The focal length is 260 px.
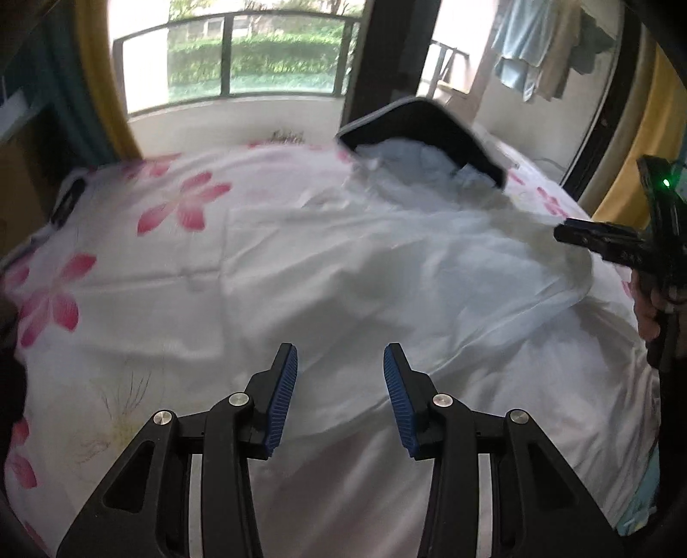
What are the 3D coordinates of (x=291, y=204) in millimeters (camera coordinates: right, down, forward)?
(-46, -73, 240)

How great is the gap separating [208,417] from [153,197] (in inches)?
9.88

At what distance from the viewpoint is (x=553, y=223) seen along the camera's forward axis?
0.30 metres

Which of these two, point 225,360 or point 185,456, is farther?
point 225,360

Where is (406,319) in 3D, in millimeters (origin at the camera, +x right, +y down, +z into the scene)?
(46, 26, 178)

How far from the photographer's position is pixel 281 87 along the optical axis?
1356 millimetres

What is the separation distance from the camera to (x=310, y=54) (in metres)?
1.21

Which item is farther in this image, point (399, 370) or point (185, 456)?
point (399, 370)

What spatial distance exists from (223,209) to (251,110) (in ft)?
5.06

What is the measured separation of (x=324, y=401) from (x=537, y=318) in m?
0.21

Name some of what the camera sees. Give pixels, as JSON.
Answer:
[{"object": "floral bed", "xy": [64, 300]}]

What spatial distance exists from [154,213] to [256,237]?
0.378 feet

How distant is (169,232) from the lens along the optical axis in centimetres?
19.2

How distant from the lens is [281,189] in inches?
10.03

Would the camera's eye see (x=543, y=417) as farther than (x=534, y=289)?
No

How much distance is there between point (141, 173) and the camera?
0.24m

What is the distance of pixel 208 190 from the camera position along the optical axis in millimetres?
237

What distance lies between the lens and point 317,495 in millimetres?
100
